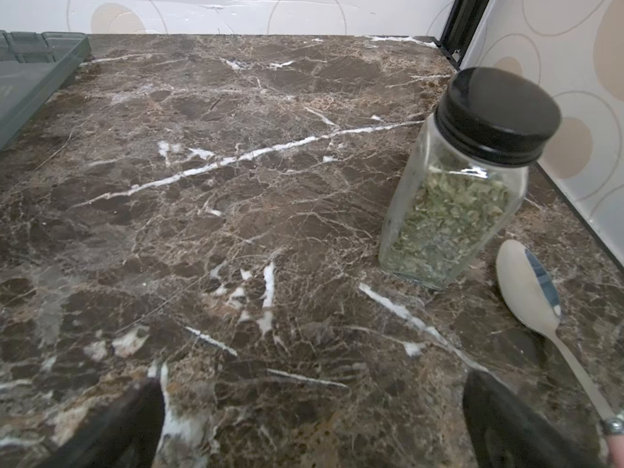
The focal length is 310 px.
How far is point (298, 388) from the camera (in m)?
0.151
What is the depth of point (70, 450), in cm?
6.4
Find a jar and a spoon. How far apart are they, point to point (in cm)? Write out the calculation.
Jar: at (490, 127), depth ≈ 10.9 cm
Spoon: at (530, 295), depth ≈ 18.0 cm
Gap across the image ≈ 9.5 cm
Depth gap = 18.0 - 10.9 = 7.1 cm
Straight-line distance = √(gap across the image² + depth gap²) = √(9.5² + 7.1²) = 11.9 cm
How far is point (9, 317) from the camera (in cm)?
15.7
